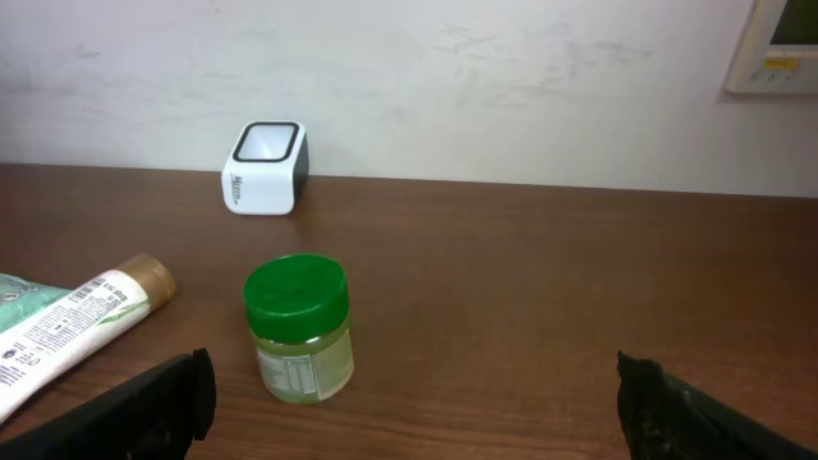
Reading the photo right to left like a line of Arabic text, do you come to the white tube after or before the photo's centre?
=> After
If the camera pans left, does the white tube leave the frame later or earlier than whatever is at the centre right now?
=> Later
To keep clear of the jar, which way should the gripper head, right or left, from the camera's view?
=> Right
